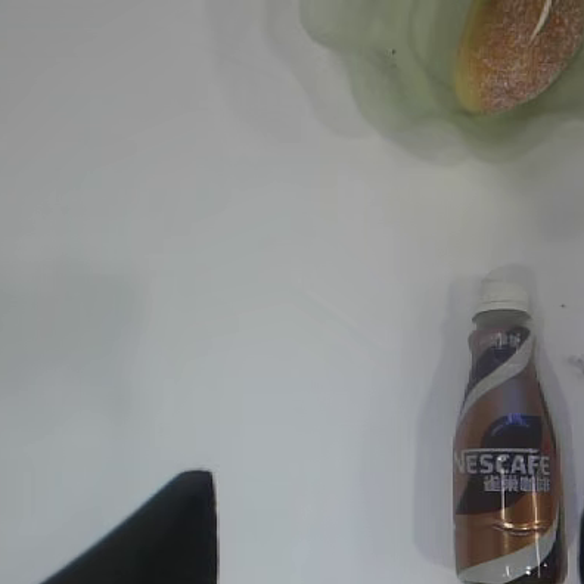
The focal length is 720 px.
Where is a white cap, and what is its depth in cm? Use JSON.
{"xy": [497, 294], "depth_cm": 40.8}
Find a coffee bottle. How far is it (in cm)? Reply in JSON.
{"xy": [508, 475], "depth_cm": 36.8}
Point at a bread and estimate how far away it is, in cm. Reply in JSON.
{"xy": [521, 43], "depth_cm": 40.7}
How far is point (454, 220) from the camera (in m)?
0.45
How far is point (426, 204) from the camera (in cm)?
45.4
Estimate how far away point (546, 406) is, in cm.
40.1
